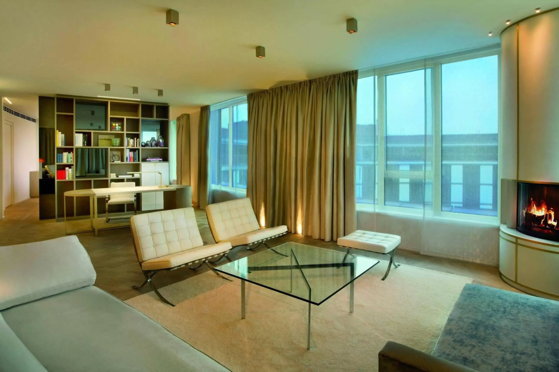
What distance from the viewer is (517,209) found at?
10.5ft

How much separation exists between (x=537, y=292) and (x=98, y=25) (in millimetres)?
4847

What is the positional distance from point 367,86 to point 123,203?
499 cm

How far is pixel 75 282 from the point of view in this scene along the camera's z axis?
6.42ft

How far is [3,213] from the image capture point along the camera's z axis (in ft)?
21.5

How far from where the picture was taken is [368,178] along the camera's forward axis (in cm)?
457

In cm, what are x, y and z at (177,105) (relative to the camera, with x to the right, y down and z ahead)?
(-254, -201, 768)

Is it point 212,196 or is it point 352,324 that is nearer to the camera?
point 352,324

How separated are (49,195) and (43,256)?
5612mm

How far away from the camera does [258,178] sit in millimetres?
6008

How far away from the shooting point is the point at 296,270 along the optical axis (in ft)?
8.64

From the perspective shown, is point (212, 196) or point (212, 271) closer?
point (212, 271)

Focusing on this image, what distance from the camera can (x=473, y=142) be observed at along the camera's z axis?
3.72 meters

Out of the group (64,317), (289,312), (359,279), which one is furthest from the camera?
(359,279)

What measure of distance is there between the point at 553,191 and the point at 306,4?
9.20ft

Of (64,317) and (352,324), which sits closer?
(64,317)

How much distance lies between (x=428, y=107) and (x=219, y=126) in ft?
16.3

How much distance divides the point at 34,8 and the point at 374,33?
3167 millimetres

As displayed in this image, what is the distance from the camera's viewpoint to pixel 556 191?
9.25ft

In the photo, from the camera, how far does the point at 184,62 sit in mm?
4168

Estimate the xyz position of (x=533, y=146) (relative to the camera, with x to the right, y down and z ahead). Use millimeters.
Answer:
(2352, -363, 2846)

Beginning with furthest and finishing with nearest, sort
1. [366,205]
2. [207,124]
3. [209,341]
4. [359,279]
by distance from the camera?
[207,124], [366,205], [359,279], [209,341]

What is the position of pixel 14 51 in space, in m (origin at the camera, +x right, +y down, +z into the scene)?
(-3.22, -1.64, 3.74)
